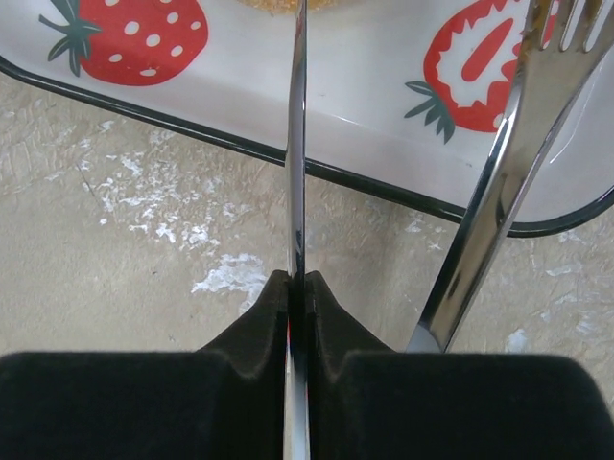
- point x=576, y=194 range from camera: 15 centimetres.
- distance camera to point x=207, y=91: 16 centimetres.
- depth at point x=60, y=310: 19 centimetres.
